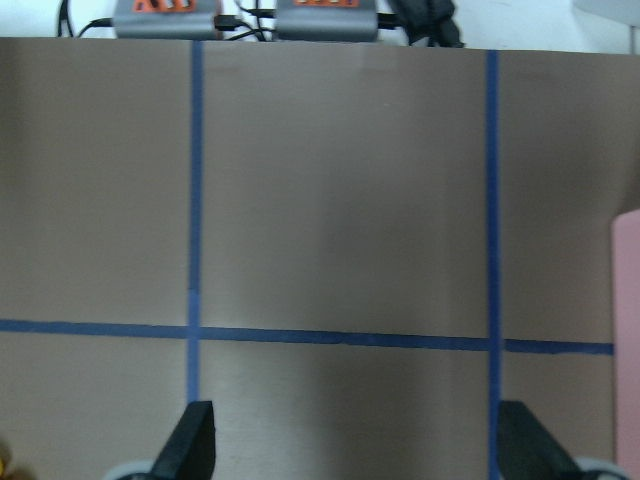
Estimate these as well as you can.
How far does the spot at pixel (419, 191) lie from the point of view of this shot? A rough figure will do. About 38 cm.
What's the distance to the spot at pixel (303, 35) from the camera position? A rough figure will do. Estimated at 43 cm.
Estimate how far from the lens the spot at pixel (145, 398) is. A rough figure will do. Around 38 cm.
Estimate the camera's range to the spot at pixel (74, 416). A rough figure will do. It's roughly 38 cm from the lens.
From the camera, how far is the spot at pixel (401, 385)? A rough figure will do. I'd estimate 37 cm.
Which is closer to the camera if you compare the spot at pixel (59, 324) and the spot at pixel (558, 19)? The spot at pixel (59, 324) is nearer the lens.
